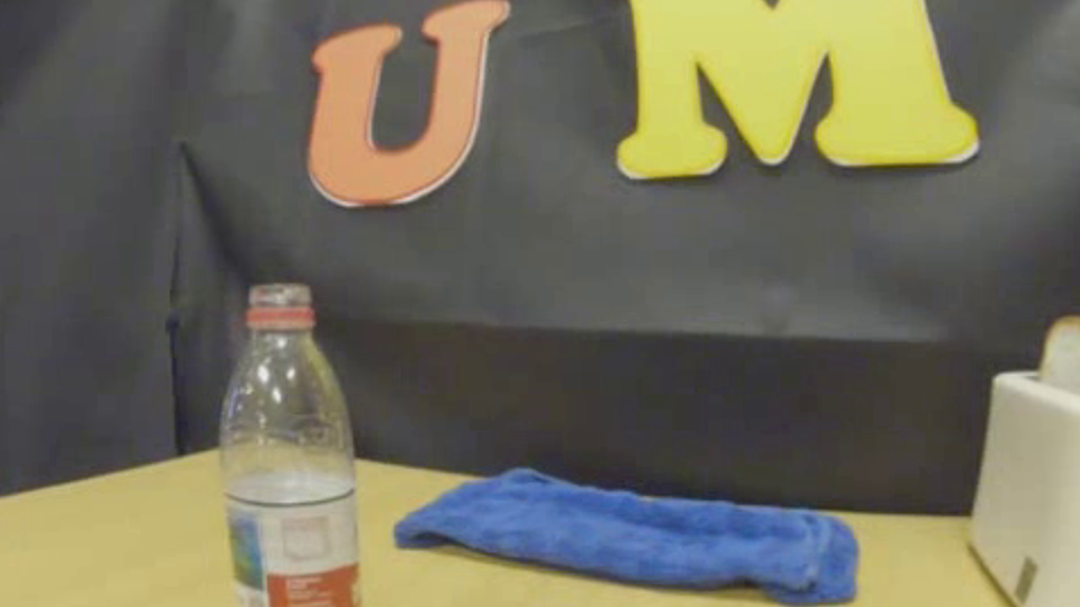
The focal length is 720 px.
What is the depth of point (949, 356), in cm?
49.2
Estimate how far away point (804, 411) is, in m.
0.576
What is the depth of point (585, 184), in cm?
69.6
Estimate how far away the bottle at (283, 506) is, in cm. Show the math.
Actual size ≈ 5.3 cm
Opposite edges: (226, 508), (353, 504)
Size in the image = √((353 − 226)² + (508 − 504)²) = 127 px
Depth = focal length × actual size / size in the image = 720 × 5.3 / 127 = 30.0 cm
